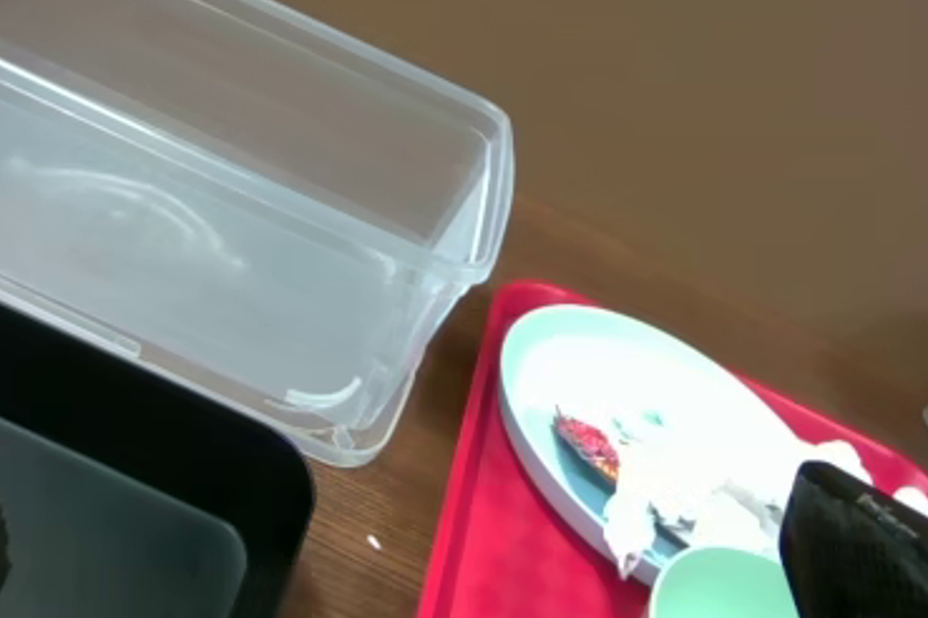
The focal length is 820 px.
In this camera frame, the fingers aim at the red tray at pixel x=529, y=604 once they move down.
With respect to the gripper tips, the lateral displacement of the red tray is 2.1 inches right.
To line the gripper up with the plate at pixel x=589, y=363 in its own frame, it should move 4.3 inches right and 7.8 inches down.
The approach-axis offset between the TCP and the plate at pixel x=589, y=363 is 11.7 inches.
